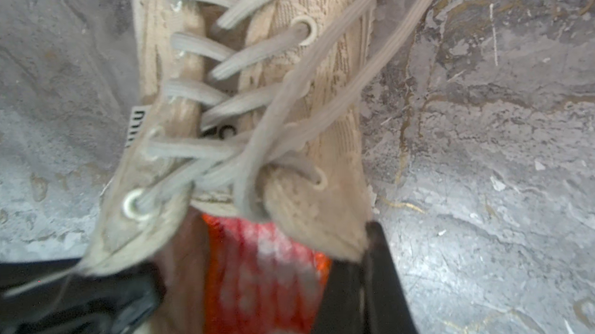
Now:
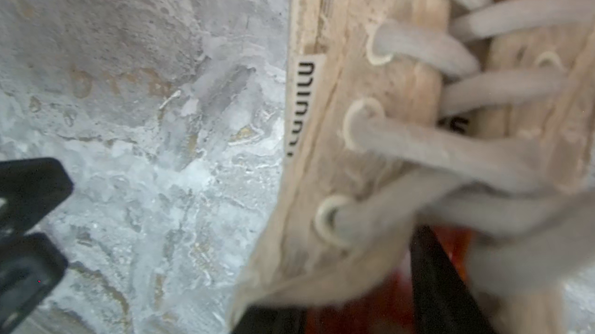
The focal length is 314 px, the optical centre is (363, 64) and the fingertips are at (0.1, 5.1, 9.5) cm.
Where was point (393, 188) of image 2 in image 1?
[170, 175]
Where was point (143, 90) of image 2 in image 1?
[87, 182]
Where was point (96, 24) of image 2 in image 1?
[50, 136]
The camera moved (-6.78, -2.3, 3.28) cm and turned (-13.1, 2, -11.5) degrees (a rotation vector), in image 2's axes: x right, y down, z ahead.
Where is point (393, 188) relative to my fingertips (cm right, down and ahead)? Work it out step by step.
Match in image 1: (170, 175)
Lens distortion: small
With the camera's turn undone = (170, 175) rotated by (13.1, -2, 11.5) degrees = (151, 61)
Disparity in x = 151 - 393 = -242 px
Pixels from centre = 151 - 363 = -212 px
Depth = (focal length · move right - pixels from centre · move ahead) / disparity = (314 · (-6.78) - (-212) · 3.28) / (-242) = (-2128.92 - (-695.36)) / (-242) = -1433.56 / (-242) = 5.9 cm
Right of the camera ≈ 0.6 cm
Down from the camera ≈ 2.2 cm
Offset = (right, down, depth) - fingertips = (0.6, 2.2, 5.9) - (0.1, 5.1, 9.5) = (0.5, -2.9, -3.6) cm
Is that point where the fingertips would close? no
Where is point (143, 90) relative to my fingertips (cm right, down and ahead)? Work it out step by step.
Match in image 1: (87, 182)
Lens distortion: small
With the camera's turn undone = (87, 182) rotated by (13.1, -2, 11.5) degrees = (67, 51)
Disparity in x = 67 - 143 = -76 px
Pixels from centre = 67 - 363 = -296 px
Depth = (focal length · move right - pixels from centre · move ahead) / disparity = (314 · (-6.78) - (-296) · 3.28) / (-76) = (-2128.92 - (-970.88)) / (-76) = -1158.04 / (-76) = 15.2 cm
Right of the camera = (x - centre x) · depth / focal length = (143 - 363) · 15.2 / 314 = -10.6 cm
Down from the camera = (y - centre y) · depth / focal length = (90 - 64) · 15.2 / 314 = 1.3 cm
Offset = (right, down, depth) - fingertips = (-10.6, 1.3, 15.2) - (0.1, 5.1, 9.5) = (-10.7, -3.8, 5.7) cm
Is that point where the fingertips would close? no
